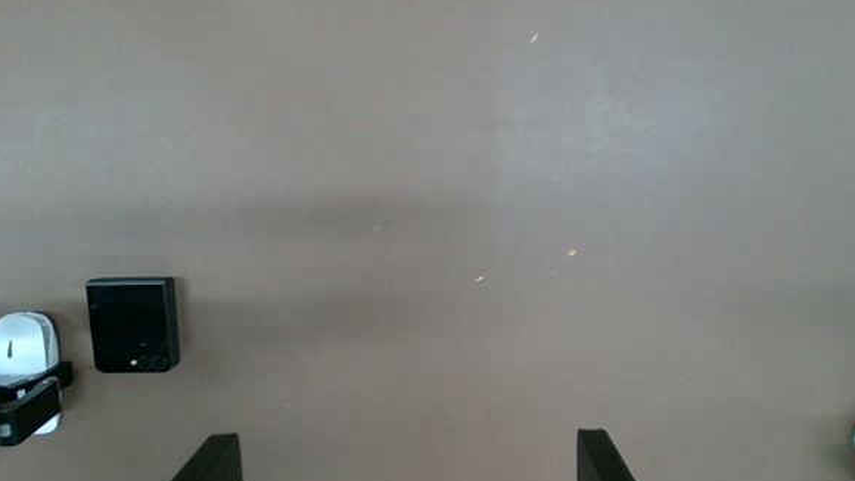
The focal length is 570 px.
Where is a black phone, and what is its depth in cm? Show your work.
Pixel: (134, 320)
Endpoints: (129, 277), (136, 373)
Size in the image = √((136 - 129)² + (373 - 277)²) = 96 px
True size ≈ 8.6 cm
Depth = focal length × true size / size in the image = 570 × 8.6 / 96 = 51.1 cm
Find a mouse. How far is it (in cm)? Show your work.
Pixel: (22, 348)
Endpoints: (16, 313), (23, 379)
Size in the image = √((23 - 16)² + (379 - 313)²) = 66 px
True size ≈ 5.7 cm
Depth = focal length × true size / size in the image = 570 × 5.7 / 66 = 49.2 cm
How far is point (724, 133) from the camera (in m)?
0.468
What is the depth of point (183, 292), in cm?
50.6
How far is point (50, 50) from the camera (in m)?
0.484
